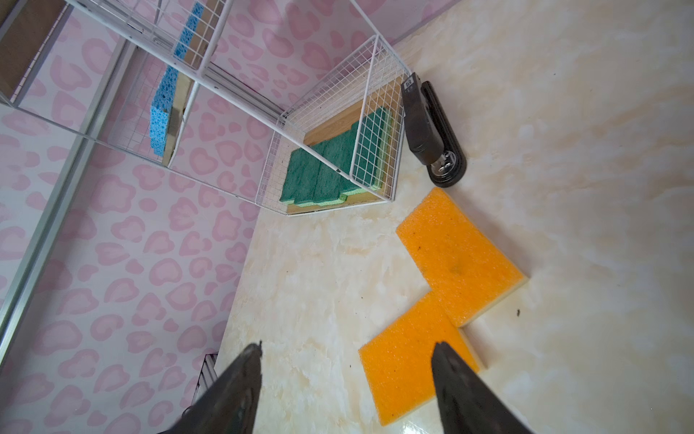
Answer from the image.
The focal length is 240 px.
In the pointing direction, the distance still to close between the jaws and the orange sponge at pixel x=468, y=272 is 4.3 inches.
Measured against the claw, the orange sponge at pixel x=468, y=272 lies right.
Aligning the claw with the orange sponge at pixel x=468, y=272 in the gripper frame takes 4.4 inches right and 2.0 inches down.
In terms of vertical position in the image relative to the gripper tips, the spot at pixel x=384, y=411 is further down.
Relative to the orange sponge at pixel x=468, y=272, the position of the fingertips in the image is lower.
